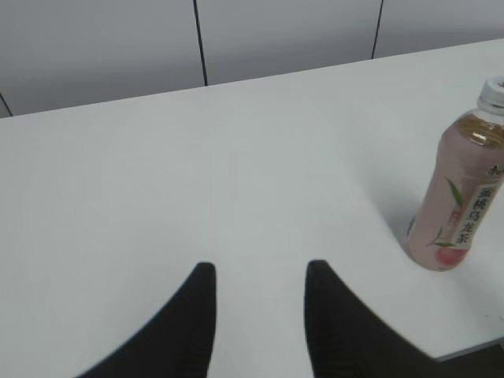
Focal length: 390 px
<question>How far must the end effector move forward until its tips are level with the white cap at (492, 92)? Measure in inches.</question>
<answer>8.1 in</answer>
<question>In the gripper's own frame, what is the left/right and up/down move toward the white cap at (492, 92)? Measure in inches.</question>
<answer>7.1 in to the right; 1.1 in up</answer>
